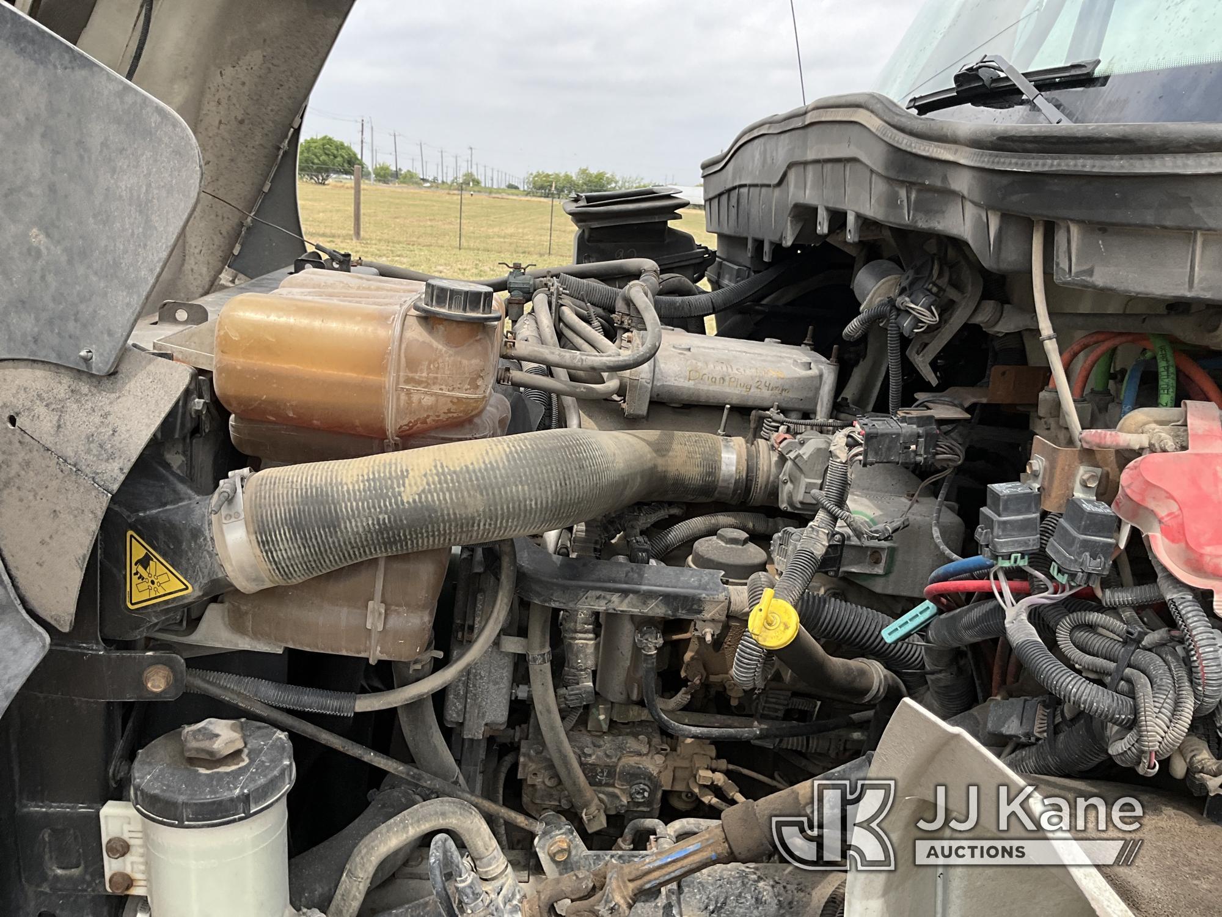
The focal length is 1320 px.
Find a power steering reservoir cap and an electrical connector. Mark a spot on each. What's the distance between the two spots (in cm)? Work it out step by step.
Power steering reservoir cap: pixel (211, 773), depth ≈ 108.7 cm
Electrical connector: pixel (1009, 521), depth ≈ 105.7 cm
Gap in the image plane ≈ 67.8 cm
Depth gap = 108.7 - 105.7 = 3.0 cm
Distance = √(gap in the image plane² + depth gap²) = √(67.8² + 3.0²) = 67.9 cm
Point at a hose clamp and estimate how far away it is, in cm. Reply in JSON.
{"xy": [236, 534], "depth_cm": 111.3}
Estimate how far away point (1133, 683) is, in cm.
98.1
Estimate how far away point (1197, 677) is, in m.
0.96
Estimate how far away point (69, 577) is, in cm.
107.3
